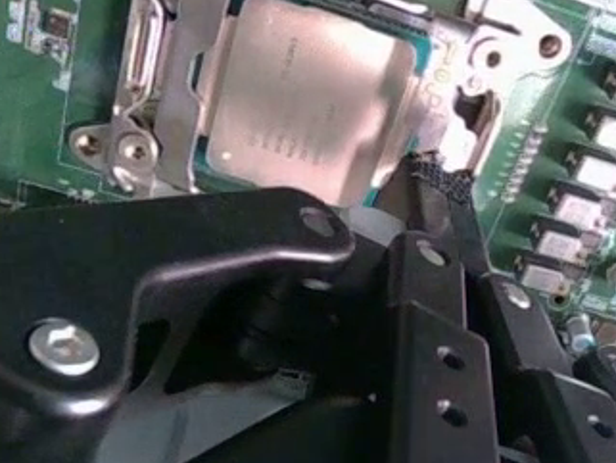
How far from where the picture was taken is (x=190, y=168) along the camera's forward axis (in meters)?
0.181

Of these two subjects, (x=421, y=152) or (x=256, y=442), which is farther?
(x=421, y=152)

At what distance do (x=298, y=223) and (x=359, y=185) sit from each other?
66 millimetres

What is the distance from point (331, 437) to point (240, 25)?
10.3cm

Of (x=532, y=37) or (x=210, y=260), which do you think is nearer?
(x=210, y=260)

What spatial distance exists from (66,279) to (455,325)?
49mm

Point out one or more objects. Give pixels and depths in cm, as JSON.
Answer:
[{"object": "cpu", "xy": [302, 87], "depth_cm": 16.7}]

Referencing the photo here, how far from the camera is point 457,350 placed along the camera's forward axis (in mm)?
94

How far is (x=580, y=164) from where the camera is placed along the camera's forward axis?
0.565 feet

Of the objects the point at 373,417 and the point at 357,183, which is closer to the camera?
the point at 373,417

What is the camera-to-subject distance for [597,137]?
0.168 m

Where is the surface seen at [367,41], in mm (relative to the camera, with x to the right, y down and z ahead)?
(13, -40, 161)

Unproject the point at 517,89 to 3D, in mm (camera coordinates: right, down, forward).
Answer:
(48, -32, 171)

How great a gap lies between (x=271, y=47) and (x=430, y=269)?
69mm

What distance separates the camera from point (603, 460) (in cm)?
8.3

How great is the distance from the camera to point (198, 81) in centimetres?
17.0

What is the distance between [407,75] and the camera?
16.4 cm

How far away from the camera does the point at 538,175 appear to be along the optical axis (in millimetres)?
181
